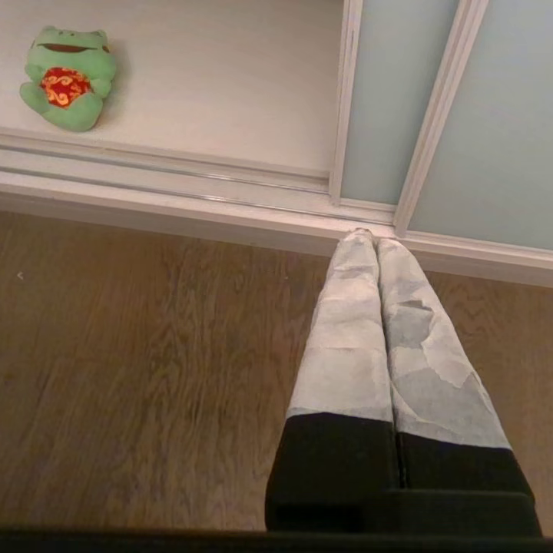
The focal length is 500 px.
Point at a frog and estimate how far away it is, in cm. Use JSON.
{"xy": [69, 67], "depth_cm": 73.5}
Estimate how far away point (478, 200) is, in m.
0.638
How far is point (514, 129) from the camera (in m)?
0.529
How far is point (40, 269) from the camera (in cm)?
74.9
